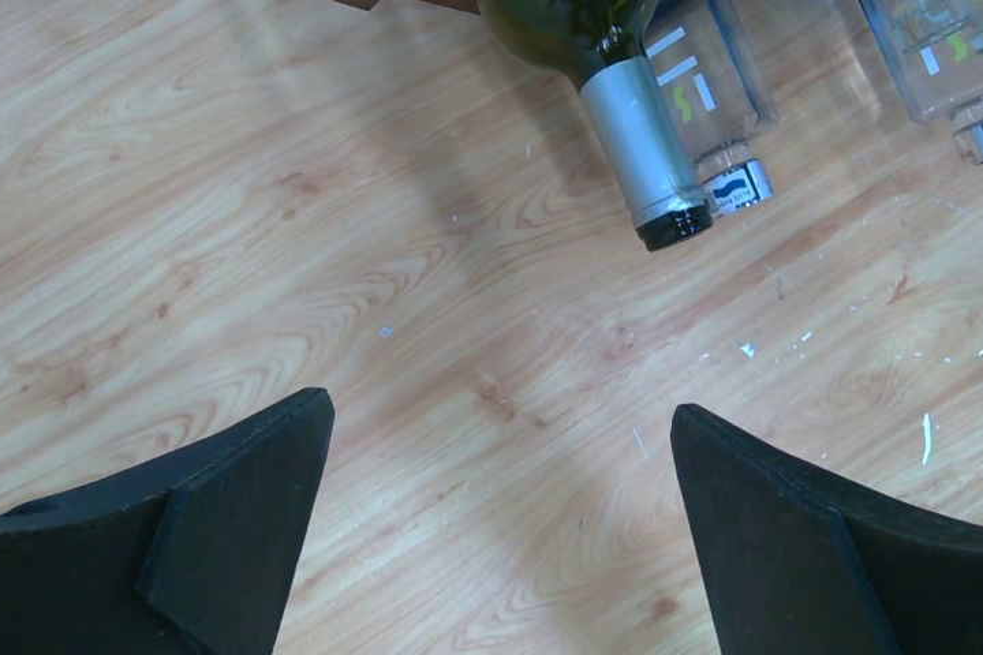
Prompt: do i go right to grab the green wine bottle?
Response: Yes

Prompt: Going 0.21 m along the direction the fingers point: short of the green wine bottle still?
Response: No

